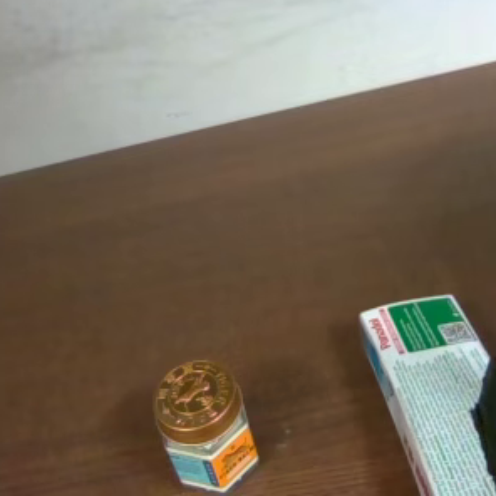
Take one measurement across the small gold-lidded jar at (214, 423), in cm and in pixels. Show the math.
Real size ≈ 3.8 cm
Endpoints: (162, 438), (245, 416)
Apparent size = √((245 − 162)² + (438 − 416)²) = 86 px
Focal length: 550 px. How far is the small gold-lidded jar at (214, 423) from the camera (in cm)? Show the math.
Depth = focal length × real size / apparent size = 550 × 3.8 / 86 = 24.3 cm
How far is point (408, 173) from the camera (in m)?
0.457
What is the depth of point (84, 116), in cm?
62.6
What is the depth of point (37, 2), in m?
0.562
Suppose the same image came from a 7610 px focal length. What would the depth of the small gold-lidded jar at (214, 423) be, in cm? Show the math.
Depth = focal length × real size / apparent size = 7610 × 3.8 / 86 = 336.3 cm
